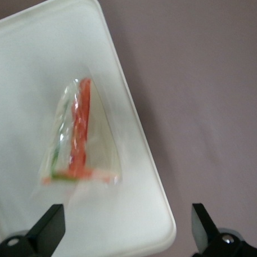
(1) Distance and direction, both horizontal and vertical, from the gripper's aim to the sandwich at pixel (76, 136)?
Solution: left by 71 mm / up by 33 mm
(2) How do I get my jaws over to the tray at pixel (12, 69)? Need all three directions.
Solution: left by 182 mm / up by 122 mm / forward by 173 mm
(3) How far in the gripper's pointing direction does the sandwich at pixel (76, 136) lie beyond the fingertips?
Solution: roughly 110 mm
